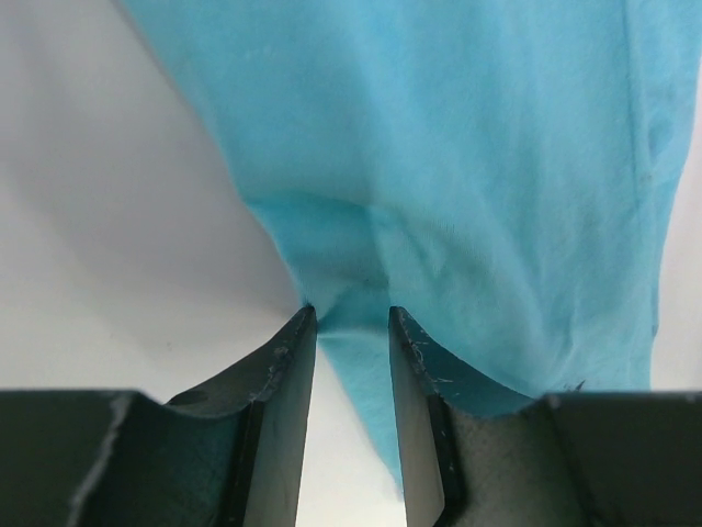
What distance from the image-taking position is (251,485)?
0.066m

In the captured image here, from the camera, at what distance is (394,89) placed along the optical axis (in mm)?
121

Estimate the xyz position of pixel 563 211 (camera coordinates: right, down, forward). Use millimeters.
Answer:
(82, -19, 160)

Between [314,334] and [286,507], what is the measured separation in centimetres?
5.8

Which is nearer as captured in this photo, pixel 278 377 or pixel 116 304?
pixel 278 377

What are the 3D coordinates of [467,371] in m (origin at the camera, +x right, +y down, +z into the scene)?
(0.025, 0.023, 0.088)

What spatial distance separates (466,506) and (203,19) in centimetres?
11.2

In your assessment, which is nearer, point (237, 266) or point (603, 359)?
point (237, 266)

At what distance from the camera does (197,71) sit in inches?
4.08

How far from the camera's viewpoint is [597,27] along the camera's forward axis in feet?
0.433

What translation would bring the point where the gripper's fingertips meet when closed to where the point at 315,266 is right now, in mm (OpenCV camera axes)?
(-9, -16, -14)

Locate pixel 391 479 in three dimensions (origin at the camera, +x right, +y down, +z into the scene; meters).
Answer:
(0.022, 0.113, 0.218)

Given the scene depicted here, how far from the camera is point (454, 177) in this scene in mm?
139

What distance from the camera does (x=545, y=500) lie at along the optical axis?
0.129 feet

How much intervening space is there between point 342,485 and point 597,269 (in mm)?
155

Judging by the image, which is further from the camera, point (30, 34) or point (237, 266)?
point (237, 266)

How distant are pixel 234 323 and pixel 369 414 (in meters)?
0.077

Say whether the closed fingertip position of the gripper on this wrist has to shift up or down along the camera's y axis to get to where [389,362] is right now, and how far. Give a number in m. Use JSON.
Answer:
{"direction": "down", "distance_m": 0.022}

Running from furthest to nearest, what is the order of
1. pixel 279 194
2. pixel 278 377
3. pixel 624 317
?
pixel 624 317
pixel 279 194
pixel 278 377

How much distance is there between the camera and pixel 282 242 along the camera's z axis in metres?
0.131

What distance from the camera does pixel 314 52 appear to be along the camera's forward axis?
4.30 inches

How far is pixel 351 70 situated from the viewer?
0.114 meters

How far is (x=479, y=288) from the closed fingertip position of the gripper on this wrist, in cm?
5.4

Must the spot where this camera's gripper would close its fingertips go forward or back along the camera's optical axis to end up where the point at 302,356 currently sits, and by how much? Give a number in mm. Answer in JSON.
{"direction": "back", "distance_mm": 27}

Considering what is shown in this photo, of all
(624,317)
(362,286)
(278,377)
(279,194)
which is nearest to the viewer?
(278,377)

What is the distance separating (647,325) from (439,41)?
0.568 feet

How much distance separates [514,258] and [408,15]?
0.305ft
